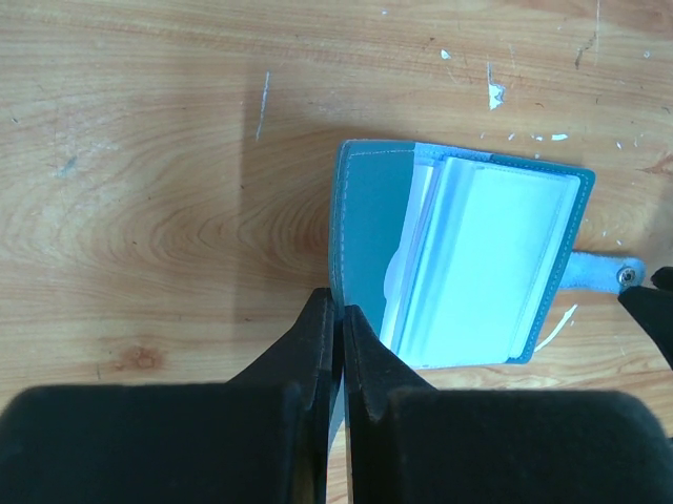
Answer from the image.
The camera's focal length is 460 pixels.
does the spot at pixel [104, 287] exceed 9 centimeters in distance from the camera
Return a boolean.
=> true
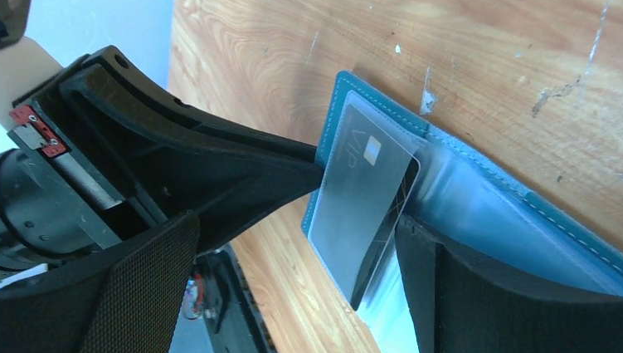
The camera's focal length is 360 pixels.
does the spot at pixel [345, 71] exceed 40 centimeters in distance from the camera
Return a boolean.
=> false
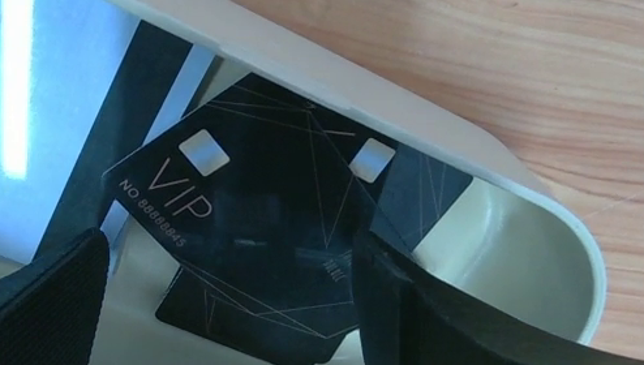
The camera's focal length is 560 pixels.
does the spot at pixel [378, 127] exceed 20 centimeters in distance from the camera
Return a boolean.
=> false
